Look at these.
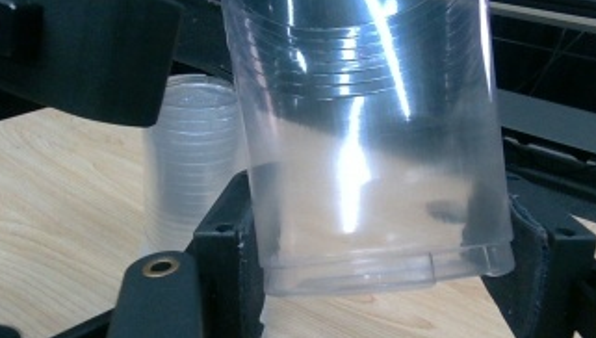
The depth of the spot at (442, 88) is 6.9cm.
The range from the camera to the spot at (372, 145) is 6.9cm.
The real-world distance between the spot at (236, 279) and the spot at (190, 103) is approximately 12.2cm.
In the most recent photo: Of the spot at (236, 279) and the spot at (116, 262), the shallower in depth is the spot at (236, 279).
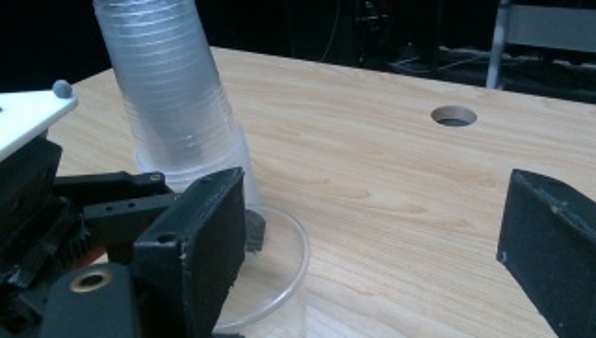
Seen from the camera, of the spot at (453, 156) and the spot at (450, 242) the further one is the spot at (453, 156).
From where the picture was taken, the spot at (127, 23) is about 20.8cm away.
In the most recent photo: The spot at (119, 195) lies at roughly 21.9cm from the camera.
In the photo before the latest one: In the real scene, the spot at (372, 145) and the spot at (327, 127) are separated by 0.8cm, point to point.
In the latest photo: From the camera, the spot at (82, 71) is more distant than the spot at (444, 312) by 99.4cm.
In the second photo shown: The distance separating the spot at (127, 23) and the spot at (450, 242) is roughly 24.9cm.
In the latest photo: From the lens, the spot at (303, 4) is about 156.7cm away.
